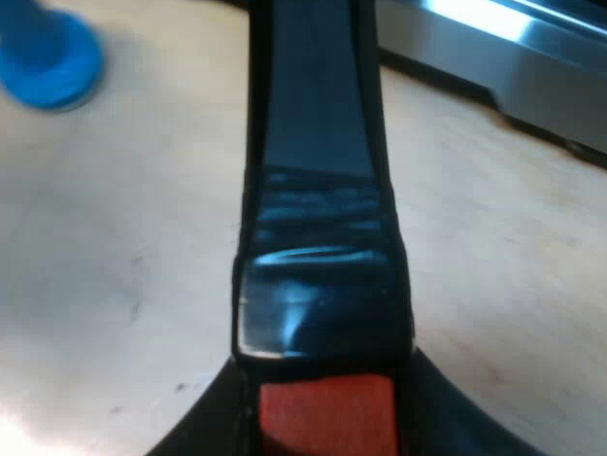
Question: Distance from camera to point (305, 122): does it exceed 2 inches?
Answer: yes

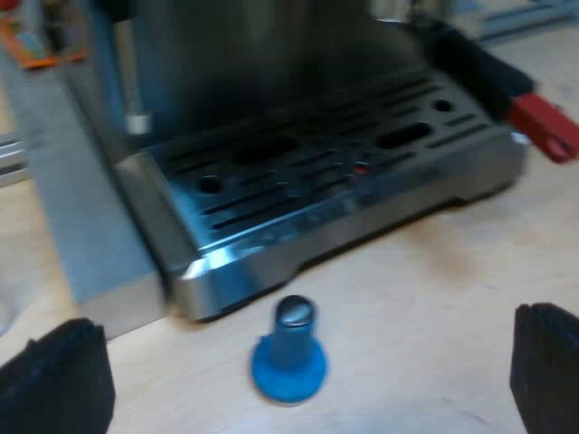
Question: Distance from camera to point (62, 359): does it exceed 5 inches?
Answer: no

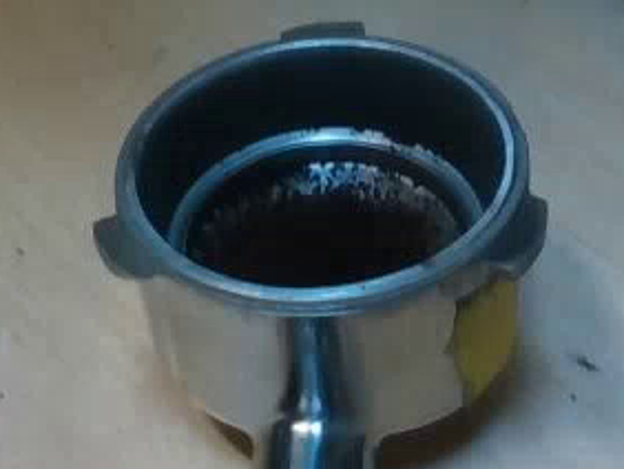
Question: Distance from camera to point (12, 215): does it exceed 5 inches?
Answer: yes

